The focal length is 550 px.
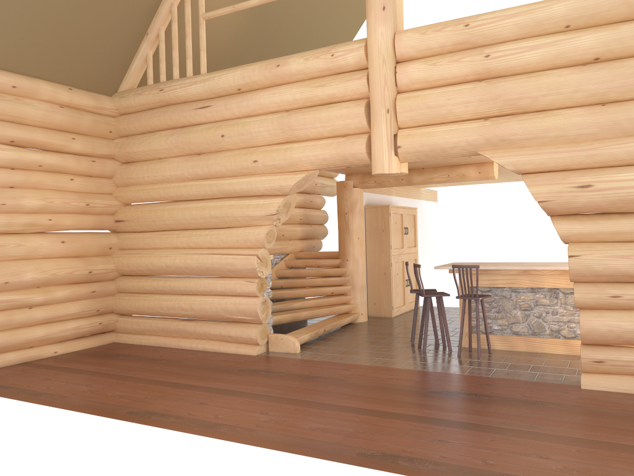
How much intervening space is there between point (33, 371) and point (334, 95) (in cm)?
576

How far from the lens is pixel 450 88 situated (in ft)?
22.8

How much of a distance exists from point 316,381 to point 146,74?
6.64 metres

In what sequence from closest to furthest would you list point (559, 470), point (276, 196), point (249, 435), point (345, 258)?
point (559, 470) → point (249, 435) → point (276, 196) → point (345, 258)

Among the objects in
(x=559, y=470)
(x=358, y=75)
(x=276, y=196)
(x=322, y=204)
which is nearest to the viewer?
(x=559, y=470)

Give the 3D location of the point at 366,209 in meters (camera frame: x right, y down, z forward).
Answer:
(1.08, -0.63, 12.01)

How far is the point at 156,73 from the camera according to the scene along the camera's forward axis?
10.3 meters

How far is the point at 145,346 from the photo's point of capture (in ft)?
30.7

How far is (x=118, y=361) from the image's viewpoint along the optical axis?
27.0 ft

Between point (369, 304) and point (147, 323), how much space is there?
15.7ft

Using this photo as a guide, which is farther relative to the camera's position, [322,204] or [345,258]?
[322,204]

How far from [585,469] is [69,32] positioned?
883 centimetres

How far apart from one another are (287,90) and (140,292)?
4387mm

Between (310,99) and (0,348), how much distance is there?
580 centimetres

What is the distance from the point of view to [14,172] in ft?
27.1

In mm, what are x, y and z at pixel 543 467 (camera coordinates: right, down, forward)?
(1715, 1729, 4150)

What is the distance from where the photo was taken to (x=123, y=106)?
9767 mm

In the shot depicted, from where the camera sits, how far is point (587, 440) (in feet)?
15.2

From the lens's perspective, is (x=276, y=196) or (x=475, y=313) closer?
(x=475, y=313)

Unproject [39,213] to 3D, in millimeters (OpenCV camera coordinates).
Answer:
(-4389, -387, 8698)

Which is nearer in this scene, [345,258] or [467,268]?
[467,268]

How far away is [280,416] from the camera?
5503 mm

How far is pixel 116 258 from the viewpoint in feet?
32.0
